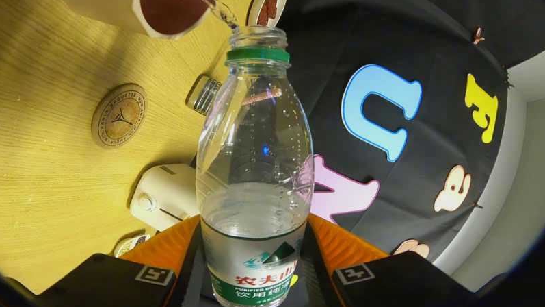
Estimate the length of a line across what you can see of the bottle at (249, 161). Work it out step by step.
Actual size ≈ 5.6 cm
Edge pixels: (196, 161), (313, 161)
Size in pixels = 313 - 196 = 117 px
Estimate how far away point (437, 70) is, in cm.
68.0
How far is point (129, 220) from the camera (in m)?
0.37
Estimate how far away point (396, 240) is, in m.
0.62
